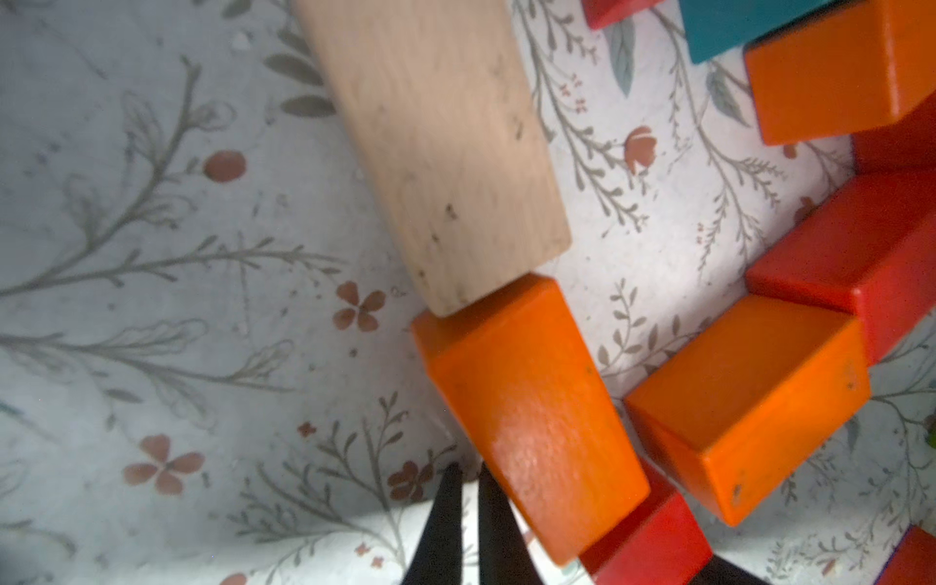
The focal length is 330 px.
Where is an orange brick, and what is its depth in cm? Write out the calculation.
Location: (512, 370)
Opposite edges: (476, 446), (604, 387)
Size in pixels = √((604 - 476)² + (446 - 387)²) = 141 px
True size ≈ 2.9 cm
Distance from the camera = focal length · true size / size in pixels = 330 · 2.9 / 141 = 6.8 cm
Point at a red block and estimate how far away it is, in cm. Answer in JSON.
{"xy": [853, 263], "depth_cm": 9.4}
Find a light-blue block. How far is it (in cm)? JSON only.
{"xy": [723, 23], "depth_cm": 8.3}
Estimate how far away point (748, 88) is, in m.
0.101
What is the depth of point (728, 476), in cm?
8.6
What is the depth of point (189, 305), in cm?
7.0
